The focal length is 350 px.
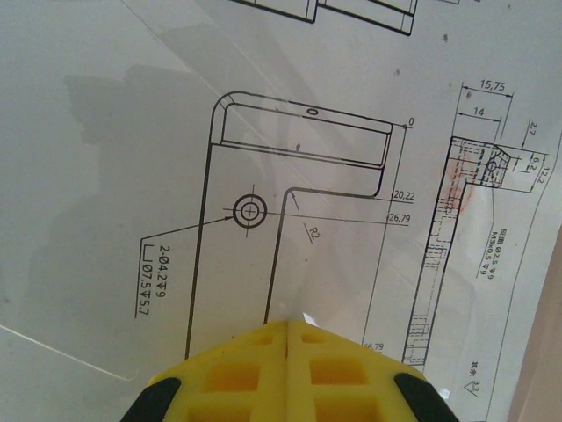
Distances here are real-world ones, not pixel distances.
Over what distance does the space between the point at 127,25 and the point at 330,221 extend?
6.4 centimetres

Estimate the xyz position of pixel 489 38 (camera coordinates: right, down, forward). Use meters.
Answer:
(0.058, -0.048, 0.096)

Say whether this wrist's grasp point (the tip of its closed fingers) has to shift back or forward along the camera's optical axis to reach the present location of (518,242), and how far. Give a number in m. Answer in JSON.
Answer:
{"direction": "forward", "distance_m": 0.022}

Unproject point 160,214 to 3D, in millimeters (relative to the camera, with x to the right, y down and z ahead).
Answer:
(-28, 1, 79)

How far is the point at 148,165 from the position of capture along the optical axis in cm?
7.6

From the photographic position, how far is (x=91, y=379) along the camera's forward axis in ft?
0.268

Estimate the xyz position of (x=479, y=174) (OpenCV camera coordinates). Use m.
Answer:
(0.061, -0.011, 0.105)

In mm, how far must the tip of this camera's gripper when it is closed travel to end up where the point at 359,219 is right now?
38

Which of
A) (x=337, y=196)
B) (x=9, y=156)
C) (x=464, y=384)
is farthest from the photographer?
(x=464, y=384)

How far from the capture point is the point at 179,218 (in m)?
0.080

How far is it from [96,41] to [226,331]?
0.072m

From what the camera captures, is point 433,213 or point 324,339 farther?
point 433,213

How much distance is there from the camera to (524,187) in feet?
0.366

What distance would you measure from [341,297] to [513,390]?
91 millimetres

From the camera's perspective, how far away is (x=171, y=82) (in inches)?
2.90

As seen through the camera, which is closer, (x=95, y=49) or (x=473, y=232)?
(x=95, y=49)

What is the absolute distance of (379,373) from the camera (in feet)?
0.211

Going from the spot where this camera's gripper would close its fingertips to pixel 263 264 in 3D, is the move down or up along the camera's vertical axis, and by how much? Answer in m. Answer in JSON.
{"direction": "up", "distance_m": 0.021}

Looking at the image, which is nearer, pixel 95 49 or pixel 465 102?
pixel 95 49

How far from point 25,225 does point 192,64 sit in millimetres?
49

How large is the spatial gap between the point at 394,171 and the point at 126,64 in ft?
0.232

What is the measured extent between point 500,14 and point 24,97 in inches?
4.68

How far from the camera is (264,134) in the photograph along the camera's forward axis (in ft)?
0.270

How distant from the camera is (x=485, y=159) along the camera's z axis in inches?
4.09

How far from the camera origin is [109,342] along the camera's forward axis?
0.081m

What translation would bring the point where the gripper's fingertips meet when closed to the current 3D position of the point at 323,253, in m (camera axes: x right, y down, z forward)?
(0.010, -0.023, 0.000)

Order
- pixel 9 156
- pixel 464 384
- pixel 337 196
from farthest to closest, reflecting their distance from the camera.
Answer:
1. pixel 464 384
2. pixel 337 196
3. pixel 9 156
